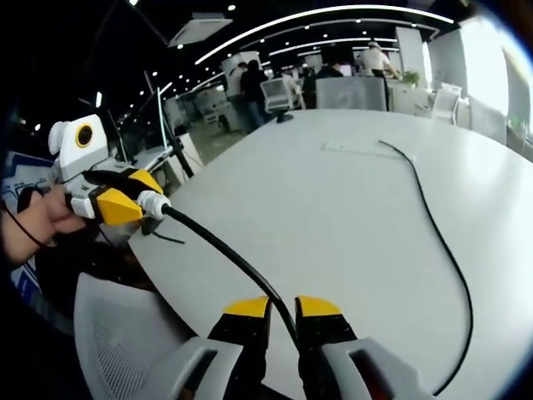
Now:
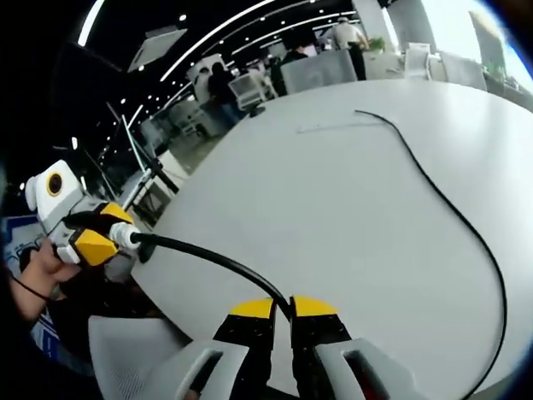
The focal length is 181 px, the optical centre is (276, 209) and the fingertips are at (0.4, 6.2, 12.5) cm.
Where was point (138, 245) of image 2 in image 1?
[164, 217]
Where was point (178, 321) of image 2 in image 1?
[171, 302]
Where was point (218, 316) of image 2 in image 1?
[211, 307]
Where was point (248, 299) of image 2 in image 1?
[243, 297]
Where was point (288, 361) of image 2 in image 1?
[289, 360]
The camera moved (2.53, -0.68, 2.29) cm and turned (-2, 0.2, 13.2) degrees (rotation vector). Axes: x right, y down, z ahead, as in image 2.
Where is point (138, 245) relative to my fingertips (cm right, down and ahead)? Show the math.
Match in image 1: (164, 217)
Lens distortion: too large to triangulate
Estimated depth ≈ 12.2 cm
Right of the camera ≈ -12.1 cm
Down from the camera ≈ 3.1 cm
From the fingertips = (right, down, depth) − fingertips = (-12.1, 3.1, 12.2) − (0.4, 6.2, 12.5) = (-12.5, -3.1, -0.3) cm
If I closed now, would that point be between the fingertips? no
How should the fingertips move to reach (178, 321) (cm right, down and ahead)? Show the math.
Match in image 1: (171, 302)
Lens distortion: too large to triangulate
Estimated depth ≈ 25.1 cm
Right of the camera ≈ -18.2 cm
Down from the camera ≈ 20.7 cm
From the fingertips = (right, down, depth) − fingertips = (-18.2, 20.7, 25.1) − (0.4, 6.2, 12.5) = (-18.6, 14.5, 12.6) cm
If I closed now, would that point be between the fingertips? no
